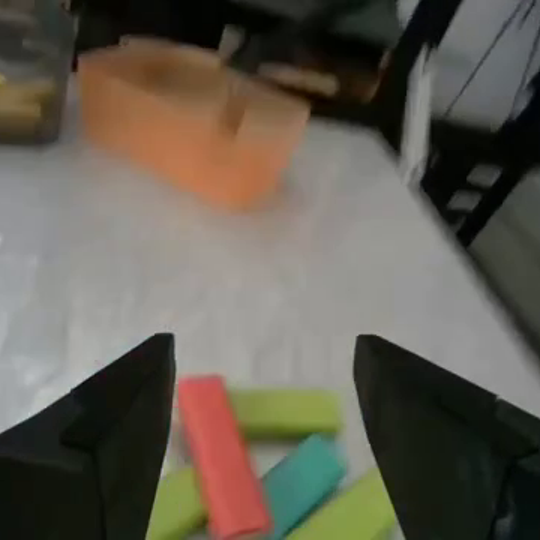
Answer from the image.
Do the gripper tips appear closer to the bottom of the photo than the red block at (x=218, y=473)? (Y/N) N.
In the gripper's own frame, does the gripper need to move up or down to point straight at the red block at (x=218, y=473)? Down.
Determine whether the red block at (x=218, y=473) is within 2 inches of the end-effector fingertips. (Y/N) N.
